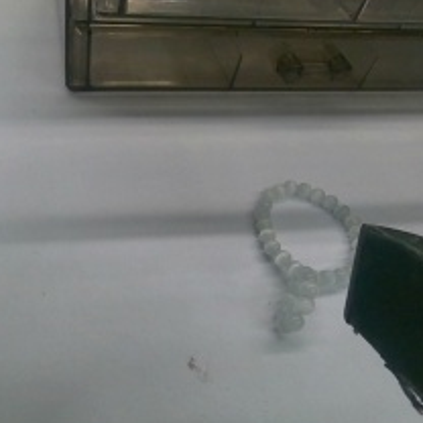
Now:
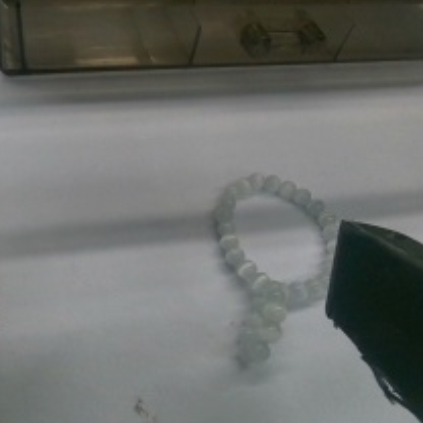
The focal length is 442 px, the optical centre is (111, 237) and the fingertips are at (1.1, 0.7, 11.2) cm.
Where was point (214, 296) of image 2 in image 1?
[253, 280]
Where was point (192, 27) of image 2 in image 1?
[234, 55]
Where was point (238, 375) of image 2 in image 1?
[277, 344]
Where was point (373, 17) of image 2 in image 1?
[394, 51]
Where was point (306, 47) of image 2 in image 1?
[334, 76]
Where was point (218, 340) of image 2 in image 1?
[257, 316]
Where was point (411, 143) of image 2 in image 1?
out of view
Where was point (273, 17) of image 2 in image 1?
[305, 49]
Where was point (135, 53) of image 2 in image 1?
[182, 77]
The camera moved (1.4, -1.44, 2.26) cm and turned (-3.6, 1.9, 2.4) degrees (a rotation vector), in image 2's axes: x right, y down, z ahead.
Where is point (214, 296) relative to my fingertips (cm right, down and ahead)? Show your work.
Same point in image 1: (253, 280)
Lens distortion: small
With the camera's turn undone = (253, 280) rotated by (3.6, -1.9, -2.4) degrees = (238, 246)
Disparity in y = 246 - 296 = -50 px
Pixels from centre = 246 - 237 = 9 px
Depth = (focal length * move down - pixels from centre * move ahead) / disparity = (442 * (-1.44) - 9 * 2.26) / (-50) = (-636.48 - 20.34) / (-50) = -656.82 / (-50) = 13.1 cm
Right of the camera = (x - centre x) * depth / focal length = (214 - 111) * 13.1 / 442 = 3.1 cm
Down from the camera = (y - centre y) * depth / focal length = (296 - 237) * 13.1 / 442 = 1.7 cm
Offset = (right, down, depth) - fingertips = (3.1, 1.7, 13.1) - (1.1, 0.7, 11.2) = (2.0, 1.0, 1.9) cm
Is that point where the fingertips would close? maybe
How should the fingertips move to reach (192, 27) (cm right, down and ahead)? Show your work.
Same point in image 1: (234, 55)
Lens distortion: small
With the camera's turn undone = (234, 55) rotated by (3.6, -1.9, -2.4) degrees = (213, 18)
Disparity in x = 213 - 192 = 21 px
Pixels from centre = 213 - 111 = 102 px
Depth = (focal length * move right - pixels from centre * move ahead) / disparity = (442 * 1.4 - 102 * 2.26) / 21 = (618.8 - 230.52) / 21 = 388.28 / 21 = 18.5 cm
Right of the camera = (x - centre x) * depth / focal length = (192 - 111) * 18.5 / 442 = 3.4 cm
Down from the camera = (y - centre y) * depth / focal length = (27 - 237) * 18.5 / 442 = -8.8 cm
Offset = (right, down, depth) - fingertips = (3.4, -8.8, 18.5) - (1.1, 0.7, 11.2) = (2.3, -9.5, 7.3) cm
Is that point where the fingertips would close? no
